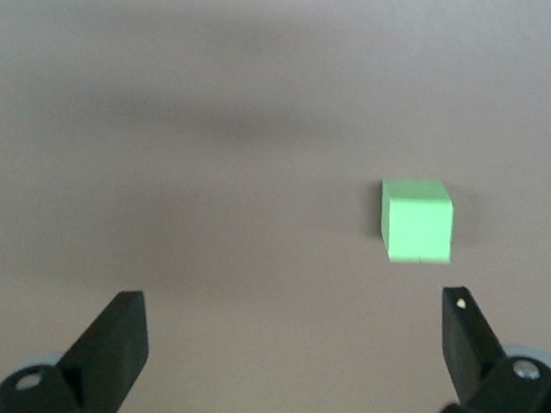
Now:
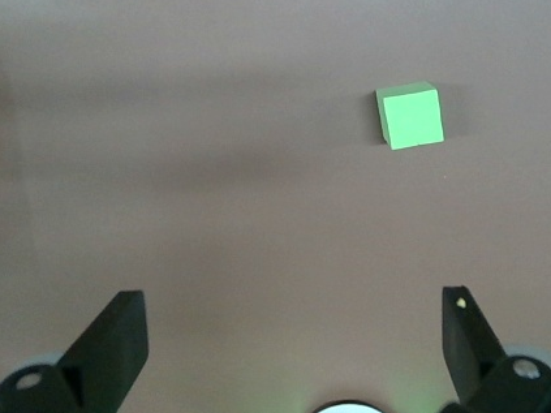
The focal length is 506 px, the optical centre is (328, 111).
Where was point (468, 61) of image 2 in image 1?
[492, 169]
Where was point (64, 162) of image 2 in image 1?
[18, 187]
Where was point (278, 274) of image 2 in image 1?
[233, 351]
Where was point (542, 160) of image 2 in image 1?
[550, 290]
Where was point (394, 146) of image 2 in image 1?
[391, 255]
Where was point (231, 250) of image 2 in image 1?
[187, 317]
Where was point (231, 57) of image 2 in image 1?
[227, 112]
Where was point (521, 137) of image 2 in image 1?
[533, 261]
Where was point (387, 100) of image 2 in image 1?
[393, 205]
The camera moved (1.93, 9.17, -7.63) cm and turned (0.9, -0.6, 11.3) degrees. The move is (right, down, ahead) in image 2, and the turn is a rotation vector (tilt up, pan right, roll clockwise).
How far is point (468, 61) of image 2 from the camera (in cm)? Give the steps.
In image 1: (492, 169)
Lens distortion: small
Corrected for the turn = (492, 169) rotated by (-0.9, 0.6, -11.3) degrees = (507, 143)
Shift in y = 143 - 61 = 82 px
Pixels from centre = 143 - 111 = 32 px
Depth = (focal length * move down - pixels from centre * move ahead) / shift = (506 * 9.17 - 32 * (-7.63)) / 82 = (4640.02 - (-244.16)) / 82 = 4884.18 / 82 = 59.6 cm
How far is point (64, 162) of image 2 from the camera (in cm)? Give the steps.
In image 1: (18, 187)
Lens distortion: small
Corrected for the turn = (18, 187) rotated by (-0.9, 0.6, -11.3) degrees = (46, 253)
Shift in y = 253 - 162 = 91 px
Pixels from centre = 253 - 111 = 142 px
Depth = (focal length * move down - pixels from centre * move ahead) / shift = (506 * 9.17 - 142 * (-7.63)) / 91 = (4640.02 - (-1083.46)) / 91 = 5723.48 / 91 = 62.9 cm
